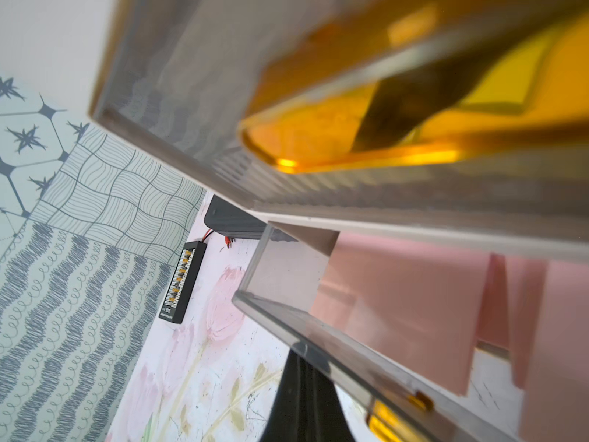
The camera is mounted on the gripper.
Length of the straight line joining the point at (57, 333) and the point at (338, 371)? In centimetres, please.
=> ~62.2 centimetres.
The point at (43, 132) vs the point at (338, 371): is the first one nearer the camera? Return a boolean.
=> False
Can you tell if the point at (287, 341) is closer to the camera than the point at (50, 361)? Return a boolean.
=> True
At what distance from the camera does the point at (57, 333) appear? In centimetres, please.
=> ~47.3 centimetres.
